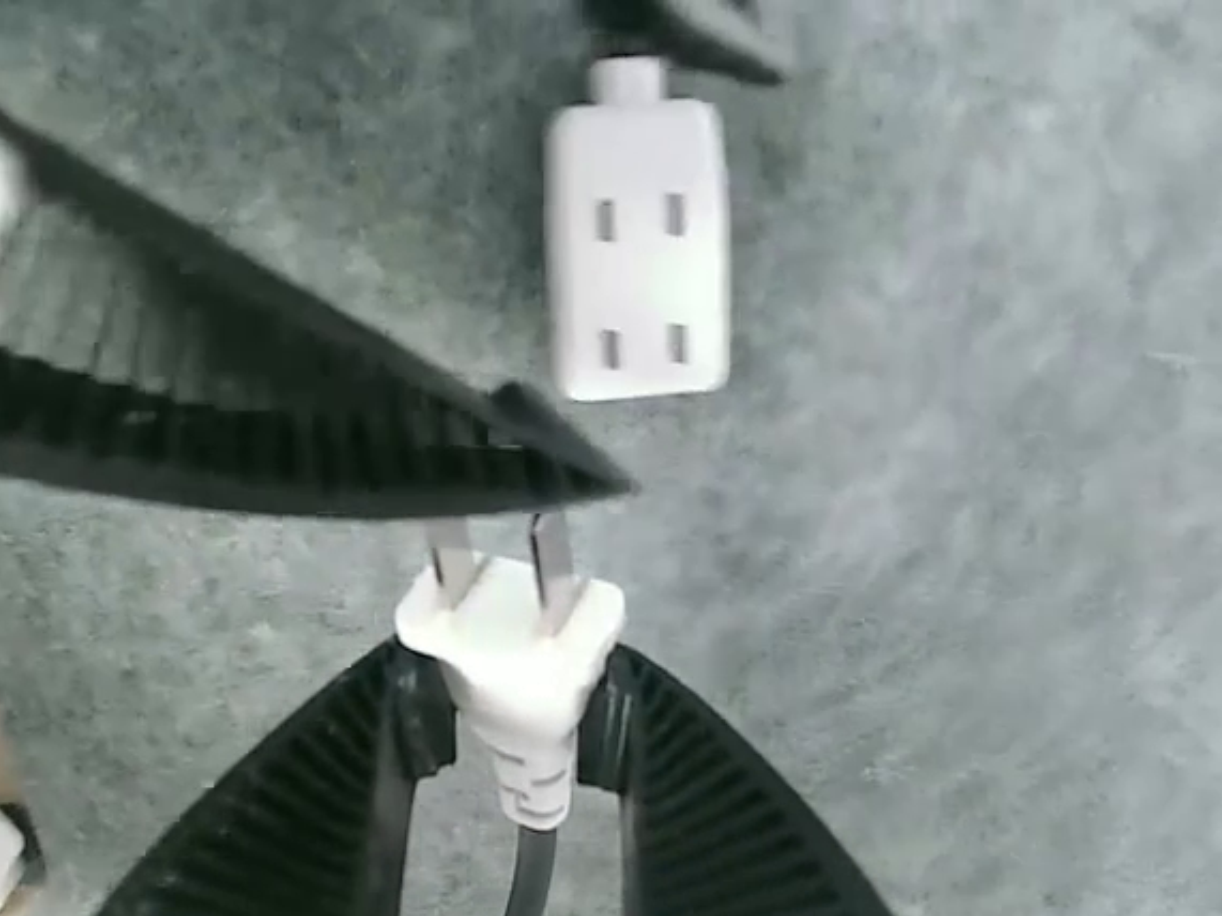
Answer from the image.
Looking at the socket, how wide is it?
1.2 inches
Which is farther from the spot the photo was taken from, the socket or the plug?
the socket
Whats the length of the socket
2.3 inches
